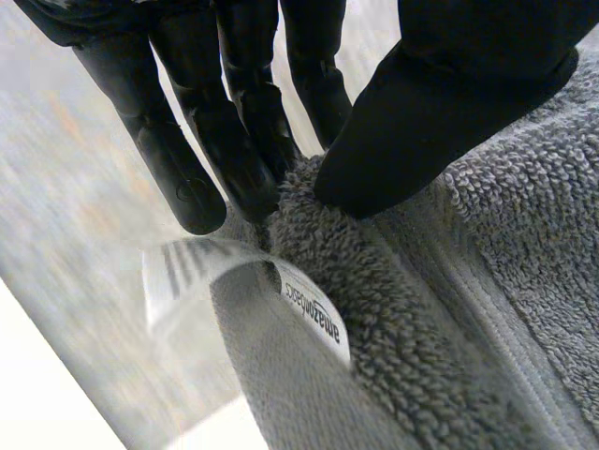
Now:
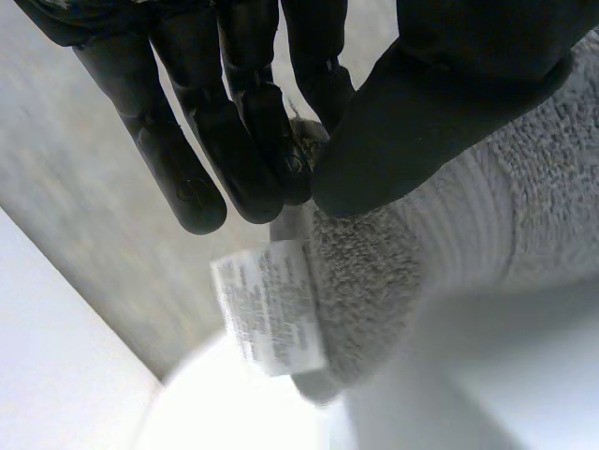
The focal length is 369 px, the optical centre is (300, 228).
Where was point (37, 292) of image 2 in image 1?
[40, 386]
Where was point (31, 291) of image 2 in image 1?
[35, 385]
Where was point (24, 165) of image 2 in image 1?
[41, 257]
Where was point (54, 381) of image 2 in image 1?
out of view
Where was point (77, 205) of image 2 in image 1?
[85, 297]
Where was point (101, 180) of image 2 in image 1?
[111, 275]
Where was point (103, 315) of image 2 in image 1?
[94, 401]
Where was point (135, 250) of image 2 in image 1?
[134, 341]
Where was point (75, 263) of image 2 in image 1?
[74, 351]
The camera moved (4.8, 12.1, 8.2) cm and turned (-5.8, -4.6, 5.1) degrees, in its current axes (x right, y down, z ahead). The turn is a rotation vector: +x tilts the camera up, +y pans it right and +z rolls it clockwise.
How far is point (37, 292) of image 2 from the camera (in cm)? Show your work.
Same point in image 1: (40, 386)
Lens distortion: small
With the camera's turn undone = (40, 386) rotated by (5.8, 4.6, -5.1) degrees = (103, 356)
Parallax in x = 103 - 37 = 66 px
Pixels from centre = 103 - 300 = -197 px
Depth = (focal length × move right - pixels from centre × move ahead) / parallax = (369 × 4.8 - (-197) × 8.2) / 66 = (1771.2 - (-1615.4)) / 66 = 3386.6 / 66 = 51.3 cm
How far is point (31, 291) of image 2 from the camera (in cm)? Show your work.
Same point in image 1: (35, 385)
Lens distortion: small
With the camera's turn undone = (35, 385) rotated by (5.8, 4.6, -5.1) degrees = (98, 356)
Parallax in x = 98 - 31 = 67 px
Pixels from centre = 98 - 300 = -202 px
Depth = (focal length × move right - pixels from centre × move ahead) / parallax = (369 × 4.8 - (-202) × 8.2) / 67 = (1771.2 - (-1656.4)) / 67 = 3427.6 / 67 = 51.2 cm
